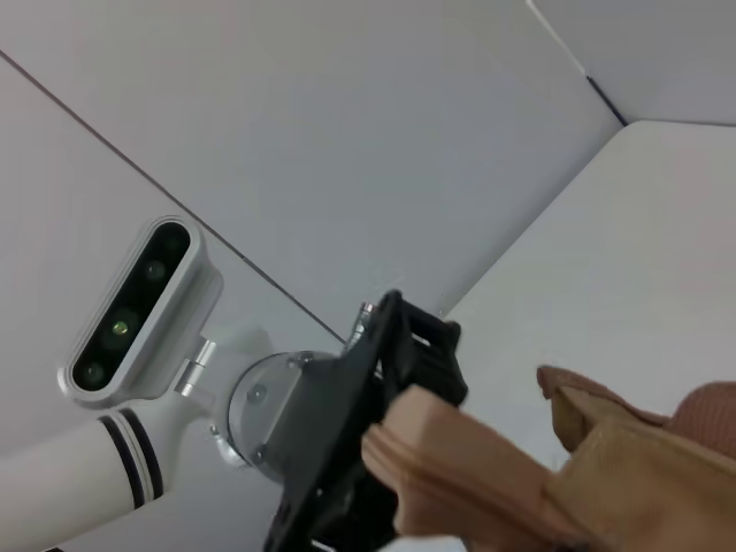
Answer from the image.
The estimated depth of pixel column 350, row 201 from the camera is 762 millimetres.
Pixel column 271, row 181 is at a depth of 734 millimetres.
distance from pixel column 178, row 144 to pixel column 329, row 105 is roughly 159 millimetres
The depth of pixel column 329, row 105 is 731 millimetres.
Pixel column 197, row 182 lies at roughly 714 millimetres from the camera.
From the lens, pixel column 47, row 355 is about 713 millimetres away.
